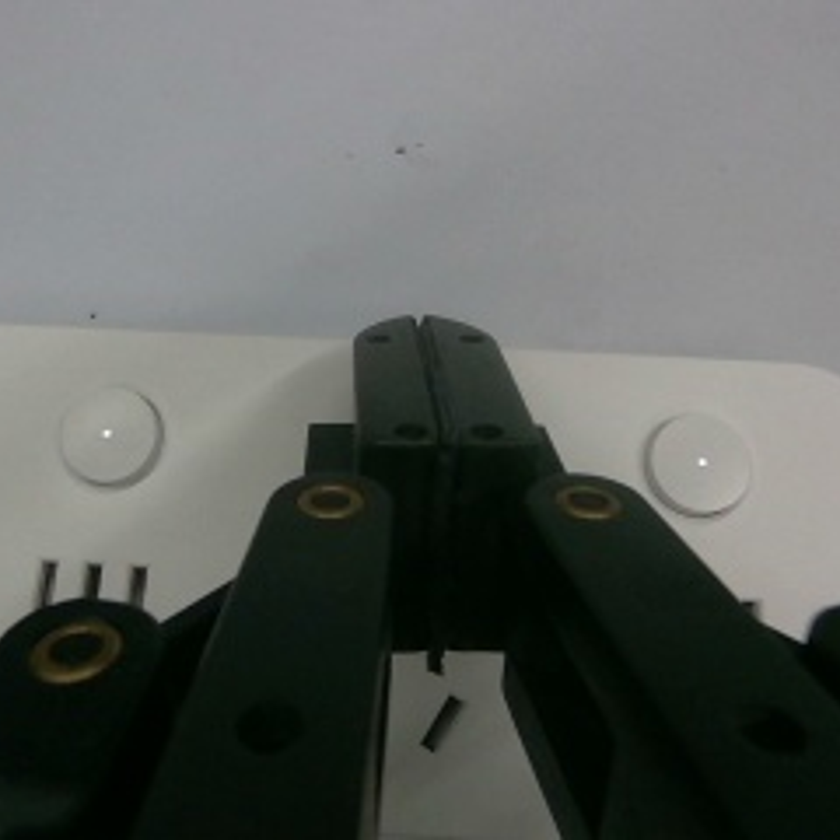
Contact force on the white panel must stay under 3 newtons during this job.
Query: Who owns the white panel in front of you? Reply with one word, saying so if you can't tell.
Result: Unknown
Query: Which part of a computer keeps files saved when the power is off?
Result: The storage drive
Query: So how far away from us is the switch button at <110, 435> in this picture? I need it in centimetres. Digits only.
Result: 11.1
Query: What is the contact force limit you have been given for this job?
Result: Under 3 newtons
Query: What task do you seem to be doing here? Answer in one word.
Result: Pressing
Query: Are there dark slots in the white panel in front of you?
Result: Yes, the white panel has several dark slots.
